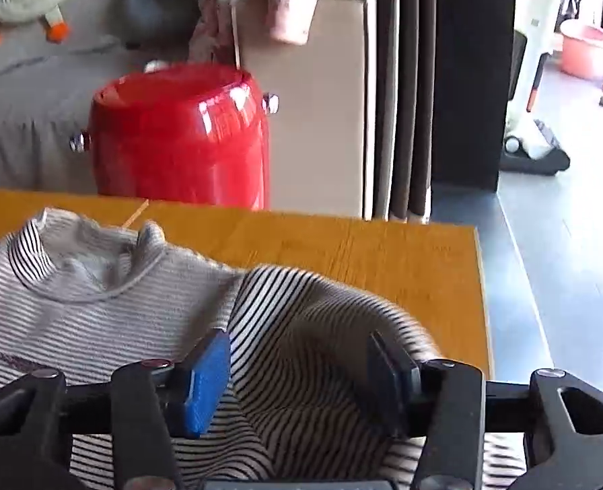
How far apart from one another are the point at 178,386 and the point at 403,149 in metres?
1.114

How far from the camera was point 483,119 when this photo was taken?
1.394 meters

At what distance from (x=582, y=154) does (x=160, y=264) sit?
6.201ft

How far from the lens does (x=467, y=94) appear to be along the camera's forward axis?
1.339m

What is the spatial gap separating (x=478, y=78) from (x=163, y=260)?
4.276ft

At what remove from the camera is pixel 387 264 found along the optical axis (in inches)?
10.58

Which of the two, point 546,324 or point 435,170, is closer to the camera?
point 546,324

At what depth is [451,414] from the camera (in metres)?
0.078

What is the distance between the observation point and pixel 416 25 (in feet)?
3.139

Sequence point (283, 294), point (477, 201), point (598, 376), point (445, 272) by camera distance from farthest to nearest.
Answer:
point (477, 201)
point (598, 376)
point (445, 272)
point (283, 294)

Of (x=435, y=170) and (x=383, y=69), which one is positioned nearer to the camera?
(x=383, y=69)

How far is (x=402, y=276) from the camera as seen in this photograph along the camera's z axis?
26.1cm

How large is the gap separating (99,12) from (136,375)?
3.708 feet

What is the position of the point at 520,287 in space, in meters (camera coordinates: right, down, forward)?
(0.510, 0.101, 1.091)

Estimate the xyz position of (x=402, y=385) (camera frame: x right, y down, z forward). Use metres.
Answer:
(0.021, 0.030, 0.102)

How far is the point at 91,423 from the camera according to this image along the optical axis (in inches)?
3.38

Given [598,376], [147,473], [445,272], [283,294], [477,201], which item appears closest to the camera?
[147,473]

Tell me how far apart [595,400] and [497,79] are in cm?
144.7

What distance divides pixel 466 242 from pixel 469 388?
0.700 feet

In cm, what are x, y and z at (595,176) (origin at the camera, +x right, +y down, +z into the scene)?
(105.4, -23.4, 156.5)

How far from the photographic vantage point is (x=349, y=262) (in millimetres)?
269

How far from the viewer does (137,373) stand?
0.302 feet
